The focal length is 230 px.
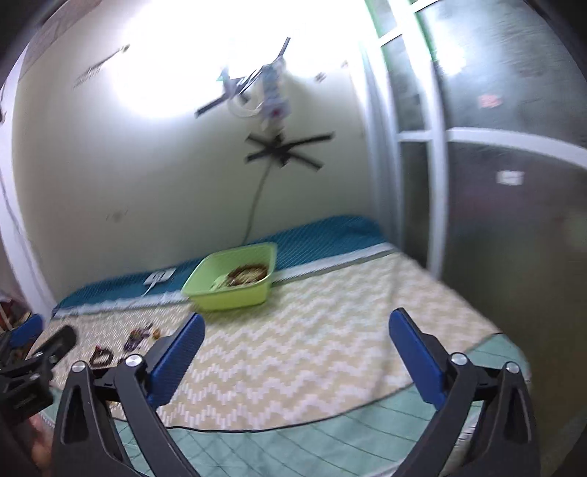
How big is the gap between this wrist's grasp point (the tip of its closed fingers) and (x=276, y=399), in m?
0.17

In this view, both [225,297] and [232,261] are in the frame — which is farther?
[232,261]

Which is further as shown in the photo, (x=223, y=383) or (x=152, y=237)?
(x=152, y=237)

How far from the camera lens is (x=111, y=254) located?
546 millimetres

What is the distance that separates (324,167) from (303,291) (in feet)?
1.12

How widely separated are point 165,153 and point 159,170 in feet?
0.15

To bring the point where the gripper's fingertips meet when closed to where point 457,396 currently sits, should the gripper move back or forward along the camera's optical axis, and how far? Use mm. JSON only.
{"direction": "back", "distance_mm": 86}

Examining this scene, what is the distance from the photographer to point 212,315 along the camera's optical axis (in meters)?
0.38

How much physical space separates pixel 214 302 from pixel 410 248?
20.26 inches

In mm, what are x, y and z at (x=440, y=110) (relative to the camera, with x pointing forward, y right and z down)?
(295, 274, -260)

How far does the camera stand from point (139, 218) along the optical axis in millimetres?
531

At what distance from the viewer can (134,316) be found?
0.42 m

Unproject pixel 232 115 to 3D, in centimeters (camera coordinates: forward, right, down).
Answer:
(48.1, -15.3, -33.5)

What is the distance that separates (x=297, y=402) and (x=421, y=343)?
0.20 m

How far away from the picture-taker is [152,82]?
39.0cm

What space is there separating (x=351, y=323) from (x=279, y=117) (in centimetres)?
45.3

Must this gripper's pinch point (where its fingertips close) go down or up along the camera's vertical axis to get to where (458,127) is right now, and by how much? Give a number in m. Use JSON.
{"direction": "up", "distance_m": 0.254}

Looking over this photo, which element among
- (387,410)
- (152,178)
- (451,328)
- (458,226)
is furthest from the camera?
(152,178)

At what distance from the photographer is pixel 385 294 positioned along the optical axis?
34.7 centimetres

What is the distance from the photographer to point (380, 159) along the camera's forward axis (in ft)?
1.80

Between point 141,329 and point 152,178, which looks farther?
point 152,178

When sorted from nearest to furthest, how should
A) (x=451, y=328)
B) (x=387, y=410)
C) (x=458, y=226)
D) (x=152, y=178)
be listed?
1. (x=387, y=410)
2. (x=451, y=328)
3. (x=458, y=226)
4. (x=152, y=178)

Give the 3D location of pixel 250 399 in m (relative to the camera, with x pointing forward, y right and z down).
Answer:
(0.221, -0.051, 0.178)

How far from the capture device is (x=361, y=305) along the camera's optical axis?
338 mm

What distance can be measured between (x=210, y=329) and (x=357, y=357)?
24.0 centimetres

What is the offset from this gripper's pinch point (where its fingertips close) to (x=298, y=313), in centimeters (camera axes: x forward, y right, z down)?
(22.2, 0.7, 6.6)

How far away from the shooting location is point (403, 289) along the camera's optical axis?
34.8cm
